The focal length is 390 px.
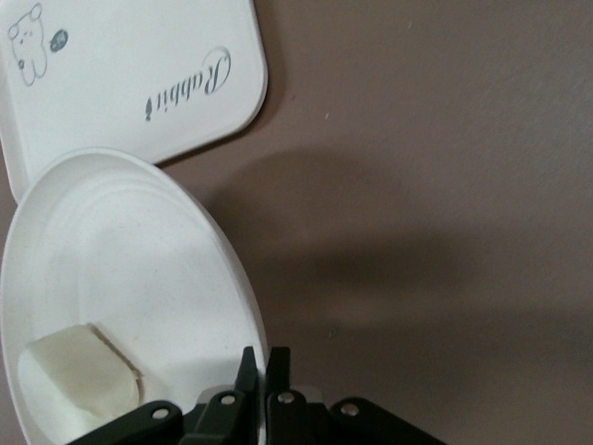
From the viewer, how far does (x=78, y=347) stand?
20.2 cm

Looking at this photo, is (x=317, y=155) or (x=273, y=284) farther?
(x=273, y=284)

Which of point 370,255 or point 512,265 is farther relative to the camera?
point 370,255

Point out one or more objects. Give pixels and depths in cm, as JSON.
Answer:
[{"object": "plate", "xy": [120, 247], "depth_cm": 21.1}, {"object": "bun", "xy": [76, 381], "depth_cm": 18.4}]

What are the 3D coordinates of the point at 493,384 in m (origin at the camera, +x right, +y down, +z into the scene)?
(0.102, 0.085, 0.199)

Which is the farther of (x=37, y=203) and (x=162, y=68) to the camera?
(x=162, y=68)

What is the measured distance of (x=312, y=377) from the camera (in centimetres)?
24.8

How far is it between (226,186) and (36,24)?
263 mm

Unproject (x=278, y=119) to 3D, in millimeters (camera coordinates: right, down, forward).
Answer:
(-12, -65, 246)

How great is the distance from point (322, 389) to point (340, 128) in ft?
0.537

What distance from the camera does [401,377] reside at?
0.725ft

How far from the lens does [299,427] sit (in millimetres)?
98

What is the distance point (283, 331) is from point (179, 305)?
0.085 m

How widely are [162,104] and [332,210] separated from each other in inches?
6.14

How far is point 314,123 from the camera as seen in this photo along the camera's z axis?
0.769ft

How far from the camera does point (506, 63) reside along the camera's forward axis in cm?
18.6

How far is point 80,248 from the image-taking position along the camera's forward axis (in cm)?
22.5

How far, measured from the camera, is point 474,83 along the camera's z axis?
0.633ft
